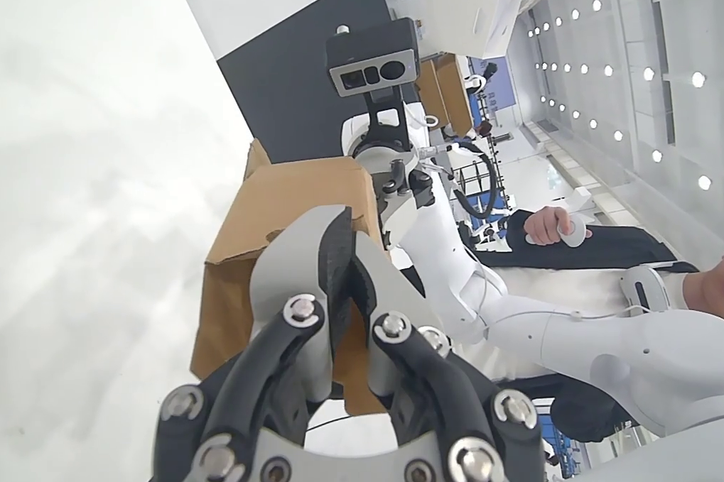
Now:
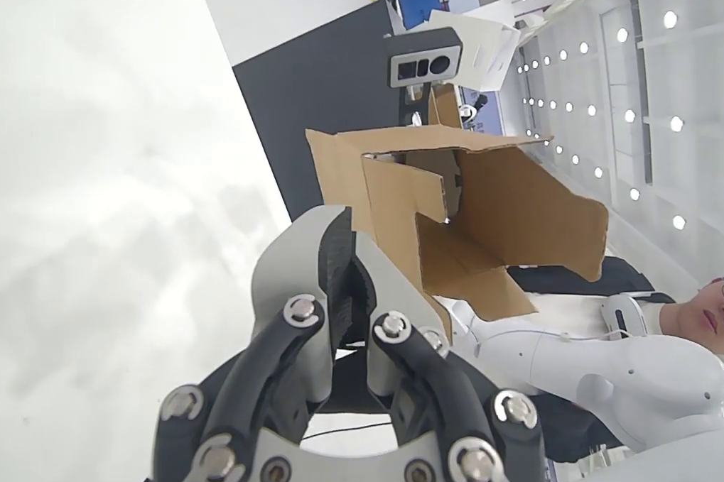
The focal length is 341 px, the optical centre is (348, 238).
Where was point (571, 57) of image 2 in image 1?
[584, 16]
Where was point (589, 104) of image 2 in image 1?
[605, 64]
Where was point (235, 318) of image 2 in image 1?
hidden
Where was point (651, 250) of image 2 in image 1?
[676, 213]
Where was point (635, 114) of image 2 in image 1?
[654, 72]
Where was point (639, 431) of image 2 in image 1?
[658, 413]
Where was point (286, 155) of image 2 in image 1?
[286, 142]
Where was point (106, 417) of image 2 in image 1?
[105, 422]
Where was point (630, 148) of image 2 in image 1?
[650, 108]
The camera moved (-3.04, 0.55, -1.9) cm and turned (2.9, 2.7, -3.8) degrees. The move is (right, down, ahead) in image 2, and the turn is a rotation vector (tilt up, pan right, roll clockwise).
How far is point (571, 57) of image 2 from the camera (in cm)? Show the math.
Match in image 1: (584, 16)
Lens distortion: too large to triangulate
Depth by eye: about 618.2 cm
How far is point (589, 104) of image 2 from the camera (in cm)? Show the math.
Match in image 1: (605, 64)
Lens distortion: too large to triangulate
Depth by eye: about 598.8 cm
